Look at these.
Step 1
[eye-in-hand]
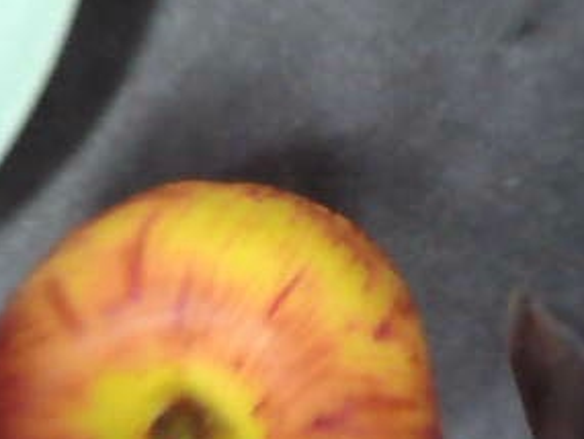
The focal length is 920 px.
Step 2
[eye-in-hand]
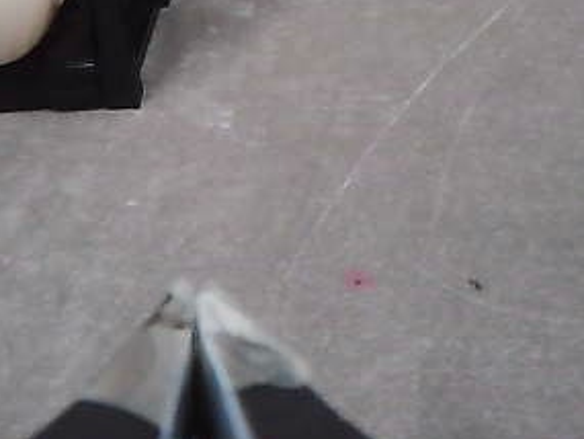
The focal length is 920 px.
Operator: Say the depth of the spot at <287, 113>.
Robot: 15.6 inches
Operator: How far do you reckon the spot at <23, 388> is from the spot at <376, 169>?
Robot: 6.1 inches
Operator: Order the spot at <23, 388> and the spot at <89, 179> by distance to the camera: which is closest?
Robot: The spot at <23, 388>
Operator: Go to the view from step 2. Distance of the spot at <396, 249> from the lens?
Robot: 12.7 inches
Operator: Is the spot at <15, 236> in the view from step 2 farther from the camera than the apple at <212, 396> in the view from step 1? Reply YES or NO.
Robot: YES
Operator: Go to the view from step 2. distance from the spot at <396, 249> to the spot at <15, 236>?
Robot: 5.6 inches
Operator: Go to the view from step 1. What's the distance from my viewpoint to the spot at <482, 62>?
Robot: 7.3 inches
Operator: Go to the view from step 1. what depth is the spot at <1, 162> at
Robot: 7.2 inches
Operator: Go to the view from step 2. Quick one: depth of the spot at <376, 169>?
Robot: 14.2 inches
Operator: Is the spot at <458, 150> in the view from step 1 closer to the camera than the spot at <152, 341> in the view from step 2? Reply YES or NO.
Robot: NO
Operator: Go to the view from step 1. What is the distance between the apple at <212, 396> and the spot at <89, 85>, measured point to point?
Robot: 3.3 inches
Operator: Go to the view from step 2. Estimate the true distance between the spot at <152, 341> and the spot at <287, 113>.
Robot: 11.4 inches
